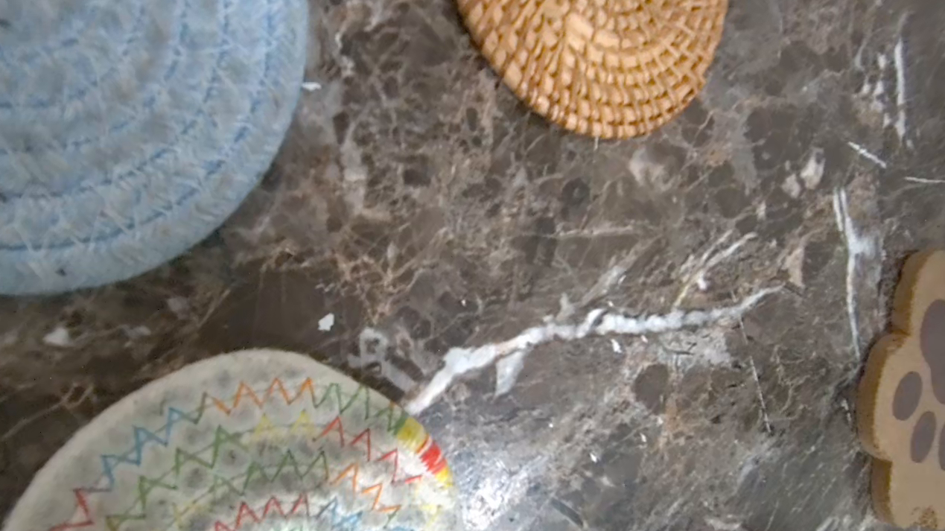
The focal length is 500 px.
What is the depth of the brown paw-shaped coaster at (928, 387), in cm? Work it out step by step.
True span ≈ 12.3 cm
Opposite edges: (919, 525), (937, 250)
Span in the image = √((937 - 919)² + (525 - 250)²) = 276 px
Distance from the camera = focal length · true span / span in the image = 500 · 12.3 / 276 = 22.3 cm
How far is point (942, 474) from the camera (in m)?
0.242
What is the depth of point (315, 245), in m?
0.120
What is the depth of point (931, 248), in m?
0.238
